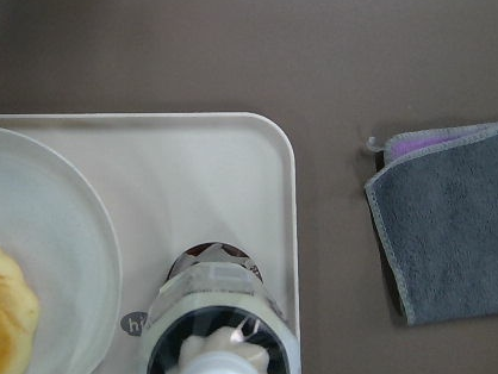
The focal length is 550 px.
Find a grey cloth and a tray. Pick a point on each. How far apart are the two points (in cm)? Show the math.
Grey cloth: at (473, 213), depth ≈ 37.1 cm
Tray: at (212, 155), depth ≈ 38.2 cm
Difference across the image ≈ 18.0 cm
Depth difference = 38.2 − 37.1 = 1.1 cm
Total distance = √(difference across the image² + depth difference²) = √(18.0² + 1.1²) = 18.0 cm
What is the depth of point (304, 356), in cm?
36.8
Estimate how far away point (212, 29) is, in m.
0.39
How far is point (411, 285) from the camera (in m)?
0.36
